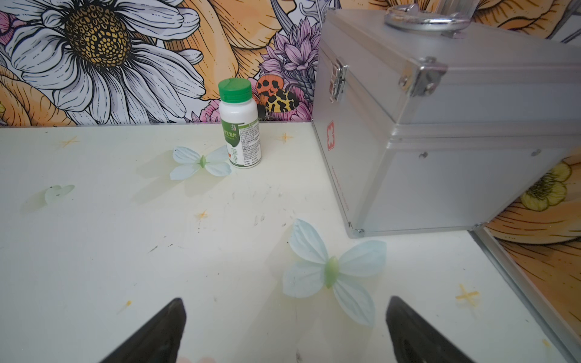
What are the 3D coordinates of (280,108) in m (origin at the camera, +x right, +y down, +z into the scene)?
(-0.010, -0.163, 0.437)

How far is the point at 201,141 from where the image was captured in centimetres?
35.6

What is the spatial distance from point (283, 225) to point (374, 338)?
126 mm

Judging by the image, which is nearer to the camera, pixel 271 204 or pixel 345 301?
pixel 345 301

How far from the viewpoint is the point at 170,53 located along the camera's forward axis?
14.32 inches

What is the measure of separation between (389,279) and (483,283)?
0.289 feet

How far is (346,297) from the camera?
0.182 meters

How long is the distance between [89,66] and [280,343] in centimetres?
52.1

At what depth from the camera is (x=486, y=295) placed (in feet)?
0.600

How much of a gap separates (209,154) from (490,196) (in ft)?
1.162

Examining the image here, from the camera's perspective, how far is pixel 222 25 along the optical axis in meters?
0.340

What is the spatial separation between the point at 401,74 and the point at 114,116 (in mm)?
537

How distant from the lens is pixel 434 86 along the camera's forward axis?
0.400ft

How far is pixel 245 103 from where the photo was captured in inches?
10.14

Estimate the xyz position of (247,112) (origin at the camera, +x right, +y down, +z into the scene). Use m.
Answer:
(-0.049, -0.093, 0.261)

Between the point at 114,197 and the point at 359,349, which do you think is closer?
the point at 359,349

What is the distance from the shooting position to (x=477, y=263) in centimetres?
20.4

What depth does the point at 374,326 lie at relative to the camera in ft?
0.545

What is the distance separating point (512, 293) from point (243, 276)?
0.247 m

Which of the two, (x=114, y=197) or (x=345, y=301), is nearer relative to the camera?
(x=345, y=301)

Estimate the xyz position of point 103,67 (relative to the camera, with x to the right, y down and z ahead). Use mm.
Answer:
(-332, -209, 372)

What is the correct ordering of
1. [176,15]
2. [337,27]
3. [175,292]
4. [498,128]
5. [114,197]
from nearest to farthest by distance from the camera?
[498,128]
[175,292]
[337,27]
[114,197]
[176,15]

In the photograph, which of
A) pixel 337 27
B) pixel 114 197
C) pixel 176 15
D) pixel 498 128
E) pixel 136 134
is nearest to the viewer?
pixel 498 128
